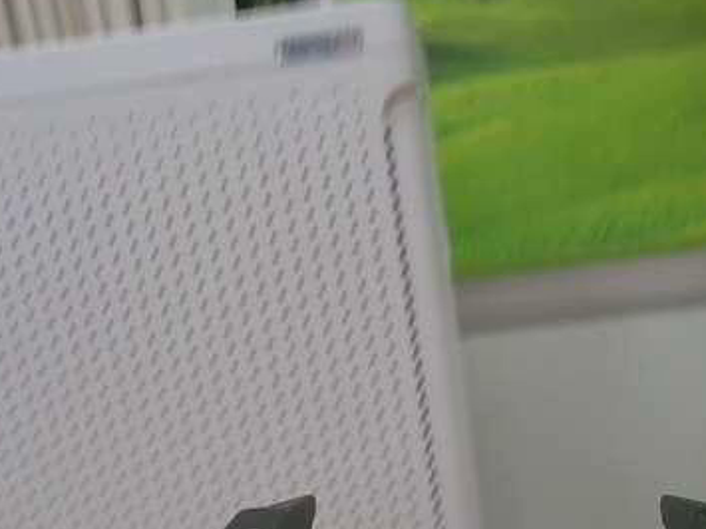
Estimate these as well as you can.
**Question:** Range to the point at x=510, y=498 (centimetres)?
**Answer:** 117.8

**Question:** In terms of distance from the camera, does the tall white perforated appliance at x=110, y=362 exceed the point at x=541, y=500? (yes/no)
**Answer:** No

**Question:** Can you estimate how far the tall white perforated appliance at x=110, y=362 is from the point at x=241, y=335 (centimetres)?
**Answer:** 11.9

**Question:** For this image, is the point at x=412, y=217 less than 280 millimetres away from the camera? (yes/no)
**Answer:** No

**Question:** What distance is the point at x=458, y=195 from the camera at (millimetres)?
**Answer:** 1143

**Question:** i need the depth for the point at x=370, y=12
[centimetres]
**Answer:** 62.7

